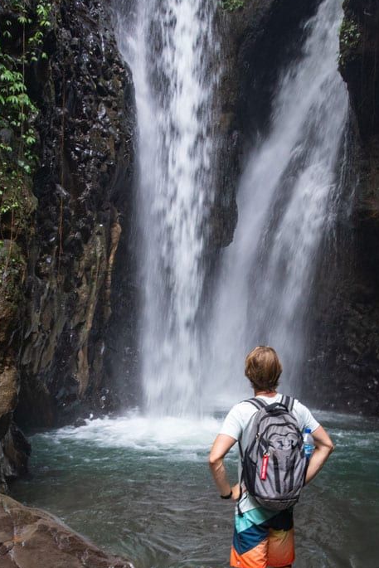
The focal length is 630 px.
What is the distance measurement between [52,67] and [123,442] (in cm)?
631

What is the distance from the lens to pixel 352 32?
13662mm

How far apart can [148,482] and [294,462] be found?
18.0 feet

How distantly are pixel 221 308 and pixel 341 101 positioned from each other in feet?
20.0

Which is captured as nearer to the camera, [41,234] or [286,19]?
[41,234]

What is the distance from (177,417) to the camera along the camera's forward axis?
13.1 meters

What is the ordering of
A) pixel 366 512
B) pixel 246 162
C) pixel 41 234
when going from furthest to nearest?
pixel 246 162
pixel 41 234
pixel 366 512

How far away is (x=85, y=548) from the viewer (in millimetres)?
5399

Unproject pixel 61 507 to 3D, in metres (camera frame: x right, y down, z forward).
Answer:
(-1.50, 2.63, 7.20)

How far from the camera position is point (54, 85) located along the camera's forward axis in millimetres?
10542

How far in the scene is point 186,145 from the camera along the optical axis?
14.8m

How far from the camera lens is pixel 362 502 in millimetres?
7599

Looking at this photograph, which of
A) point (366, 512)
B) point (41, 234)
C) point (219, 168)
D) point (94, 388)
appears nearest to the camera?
point (366, 512)

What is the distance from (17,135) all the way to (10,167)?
687 mm

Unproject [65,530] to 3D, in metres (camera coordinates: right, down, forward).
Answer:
(-1.11, 2.22, 5.50)

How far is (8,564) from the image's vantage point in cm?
513

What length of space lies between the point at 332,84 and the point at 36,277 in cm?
1066

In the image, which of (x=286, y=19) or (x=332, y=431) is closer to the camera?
(x=332, y=431)

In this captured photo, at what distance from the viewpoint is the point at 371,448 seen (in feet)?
34.8

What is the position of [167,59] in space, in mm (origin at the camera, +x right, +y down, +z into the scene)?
(-510, -5299, 15161)

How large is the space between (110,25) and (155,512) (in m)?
9.71

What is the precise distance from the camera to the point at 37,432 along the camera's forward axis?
11212 millimetres

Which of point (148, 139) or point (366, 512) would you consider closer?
point (366, 512)
